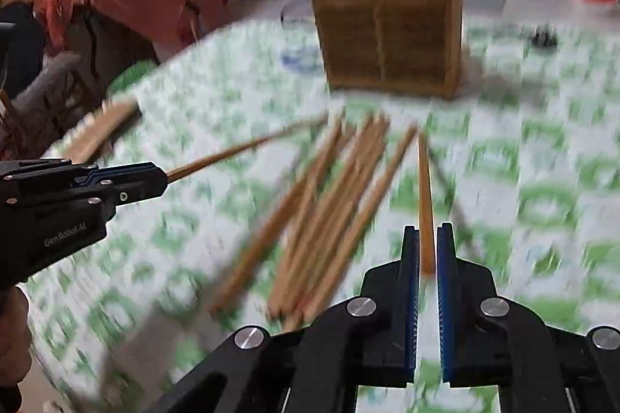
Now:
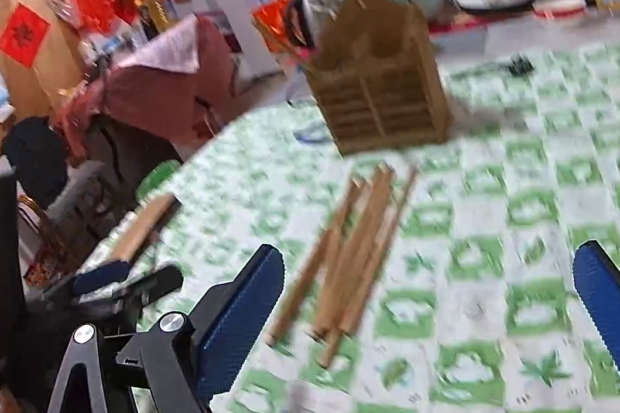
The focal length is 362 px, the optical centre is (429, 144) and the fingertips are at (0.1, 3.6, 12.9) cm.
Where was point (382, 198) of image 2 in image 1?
[372, 153]
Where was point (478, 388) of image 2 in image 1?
out of view
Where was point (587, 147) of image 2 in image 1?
[611, 149]
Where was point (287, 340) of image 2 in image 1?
[235, 313]
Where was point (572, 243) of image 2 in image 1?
[587, 260]
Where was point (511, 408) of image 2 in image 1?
out of view
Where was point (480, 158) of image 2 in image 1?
[492, 131]
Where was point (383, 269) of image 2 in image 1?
[363, 245]
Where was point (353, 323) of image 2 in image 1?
[319, 307]
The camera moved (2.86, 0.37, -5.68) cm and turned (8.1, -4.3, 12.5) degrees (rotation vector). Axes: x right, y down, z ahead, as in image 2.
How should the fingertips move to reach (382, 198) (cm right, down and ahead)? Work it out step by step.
In image 1: (372, 153)
Lens distortion: small
Corrected for the turn = (372, 153) rotated by (-8.1, 4.3, -12.5) degrees = (408, 213)
Disparity in x = 408 − 382 = 26 px
Pixels from centre = 408 − 429 = -21 px
Depth = (focal length × move right − pixels from centre × move ahead) ÷ disparity = (362 × 2.86 − (-21) × (-5.68)) ÷ 26 = (1035.32 − 119.28) ÷ 26 = 916.04 ÷ 26 = 35.2 cm
Right of the camera = (x − centre x) × depth ÷ focal length = (382 − 429) × 35.2 ÷ 362 = -4.6 cm
Down from the camera = (y − centre y) × depth ÷ focal length = (198 − 144) × 35.2 ÷ 362 = 5.3 cm
From the fingertips = (right, down, depth) − fingertips = (-4.6, 5.3, 35.2) − (0.1, 3.6, 12.9) = (-4.7, 1.7, 22.3) cm
Between the fingers? no
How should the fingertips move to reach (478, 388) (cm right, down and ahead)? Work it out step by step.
In image 1: out of view, so can't triangulate
Depth by eye ≈ 17.0 cm
Right of the camera ≈ 2.8 cm
Down from the camera ≈ 13.9 cm
From the fingertips = (right, down, depth) − fingertips = (2.8, 13.9, 17.0) − (0.1, 3.6, 12.9) = (2.7, 10.3, 4.1) cm
Between the fingers? no
